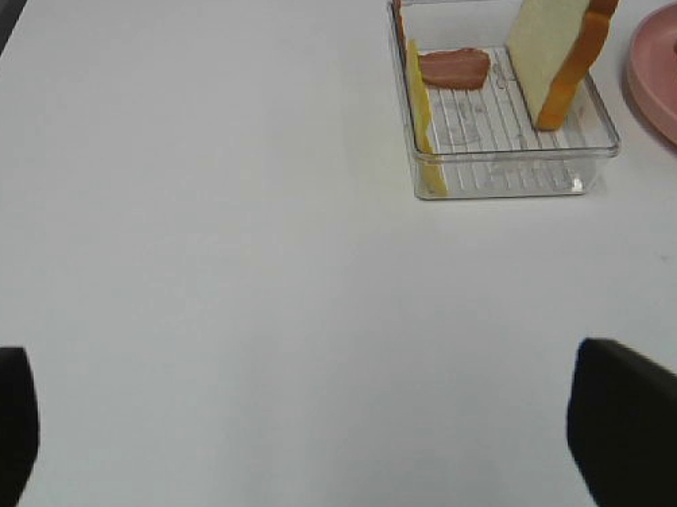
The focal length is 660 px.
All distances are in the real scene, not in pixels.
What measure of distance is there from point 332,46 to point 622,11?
0.266 metres

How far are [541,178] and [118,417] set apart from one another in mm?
312

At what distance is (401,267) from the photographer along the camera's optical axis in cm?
43.7

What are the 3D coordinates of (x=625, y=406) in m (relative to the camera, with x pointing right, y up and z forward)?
(0.044, -0.023, 0.108)

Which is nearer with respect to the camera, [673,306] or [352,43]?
[673,306]

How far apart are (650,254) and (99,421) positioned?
35.5cm

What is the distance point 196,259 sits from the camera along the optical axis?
0.438m

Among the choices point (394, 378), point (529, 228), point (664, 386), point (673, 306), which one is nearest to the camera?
point (664, 386)

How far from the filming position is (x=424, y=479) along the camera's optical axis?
0.354m

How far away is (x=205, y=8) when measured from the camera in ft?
2.011

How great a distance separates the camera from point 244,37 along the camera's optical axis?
58.7 cm

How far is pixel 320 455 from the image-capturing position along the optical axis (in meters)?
0.360

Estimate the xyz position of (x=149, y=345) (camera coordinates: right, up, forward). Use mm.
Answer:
(-114, -55, 399)

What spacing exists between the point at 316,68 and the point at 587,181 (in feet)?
0.777

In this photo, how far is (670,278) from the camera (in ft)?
1.427

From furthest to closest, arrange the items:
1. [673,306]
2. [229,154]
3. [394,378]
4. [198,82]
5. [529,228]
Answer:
1. [198,82]
2. [229,154]
3. [529,228]
4. [673,306]
5. [394,378]

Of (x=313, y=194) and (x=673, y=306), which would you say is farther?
(x=313, y=194)

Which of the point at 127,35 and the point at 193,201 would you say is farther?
the point at 127,35

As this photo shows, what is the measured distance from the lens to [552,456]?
0.364m

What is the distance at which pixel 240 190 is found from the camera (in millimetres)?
476

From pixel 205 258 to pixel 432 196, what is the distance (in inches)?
6.44

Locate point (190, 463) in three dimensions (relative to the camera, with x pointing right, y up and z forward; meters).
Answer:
(-0.078, -0.111, 0.357)

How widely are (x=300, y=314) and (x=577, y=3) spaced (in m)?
0.278
